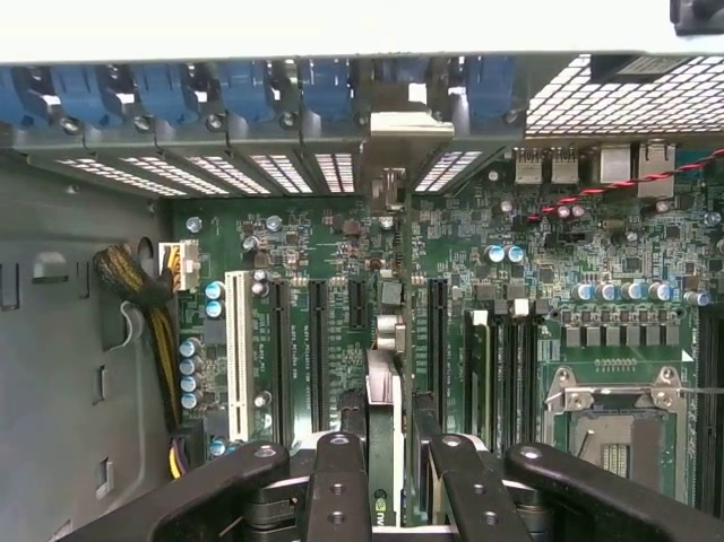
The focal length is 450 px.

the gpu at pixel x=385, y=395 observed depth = 5.4 inches
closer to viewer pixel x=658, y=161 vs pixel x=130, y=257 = pixel x=130, y=257
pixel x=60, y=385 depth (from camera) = 6.1 inches
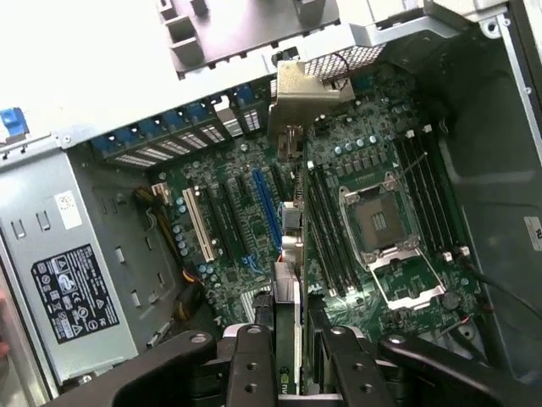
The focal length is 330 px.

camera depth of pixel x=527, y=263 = 11.8 inches
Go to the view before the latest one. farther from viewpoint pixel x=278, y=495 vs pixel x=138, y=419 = pixel x=138, y=419
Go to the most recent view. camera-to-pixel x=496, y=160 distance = 11.6 inches
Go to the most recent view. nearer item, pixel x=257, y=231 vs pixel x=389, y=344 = pixel x=389, y=344
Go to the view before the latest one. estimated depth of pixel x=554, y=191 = 9.0 inches
